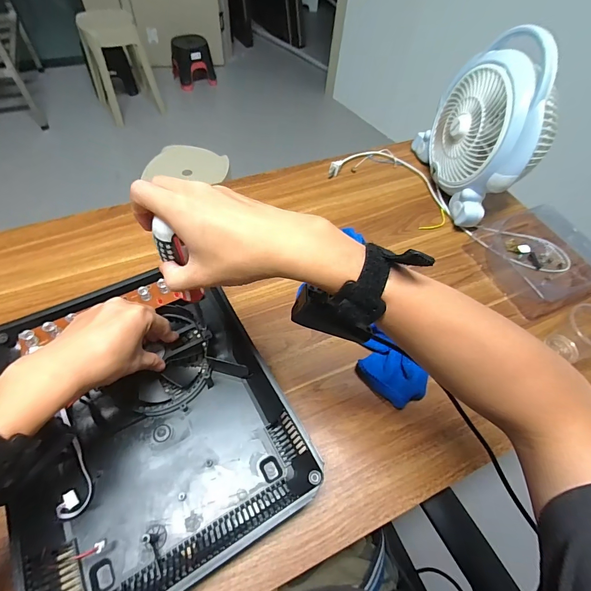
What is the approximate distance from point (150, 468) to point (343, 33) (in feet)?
8.92

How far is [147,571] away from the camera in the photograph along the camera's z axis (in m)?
0.32

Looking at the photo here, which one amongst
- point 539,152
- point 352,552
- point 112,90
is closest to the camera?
point 352,552

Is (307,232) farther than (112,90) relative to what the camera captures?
No

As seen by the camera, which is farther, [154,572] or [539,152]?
[539,152]

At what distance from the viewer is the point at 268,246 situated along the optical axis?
24.3 cm

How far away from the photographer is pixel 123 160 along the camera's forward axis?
7.297ft

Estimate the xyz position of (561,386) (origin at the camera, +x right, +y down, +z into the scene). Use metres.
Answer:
(0.188, 0.064, 0.241)

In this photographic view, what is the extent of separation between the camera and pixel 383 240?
2.008 ft

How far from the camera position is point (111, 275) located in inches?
20.85

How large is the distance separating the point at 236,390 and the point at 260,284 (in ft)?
0.59

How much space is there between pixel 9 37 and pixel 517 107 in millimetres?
2373

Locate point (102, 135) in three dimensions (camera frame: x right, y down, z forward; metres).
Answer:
(-1.199, -0.995, 2.125)

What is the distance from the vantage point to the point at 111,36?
1745 mm

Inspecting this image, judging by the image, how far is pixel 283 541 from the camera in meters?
0.36

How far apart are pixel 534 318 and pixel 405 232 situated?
24.9 centimetres

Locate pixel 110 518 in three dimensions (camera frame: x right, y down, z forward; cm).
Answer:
(-18.7, 22.6, 34.6)

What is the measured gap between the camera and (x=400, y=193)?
690 millimetres

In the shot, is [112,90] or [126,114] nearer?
[112,90]

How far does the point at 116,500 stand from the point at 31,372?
17.8 centimetres

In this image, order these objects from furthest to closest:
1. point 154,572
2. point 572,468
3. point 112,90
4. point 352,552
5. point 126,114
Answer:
point 126,114, point 112,90, point 352,552, point 154,572, point 572,468

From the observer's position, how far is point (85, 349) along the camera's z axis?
0.959 ft

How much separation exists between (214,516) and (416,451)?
24.1 cm
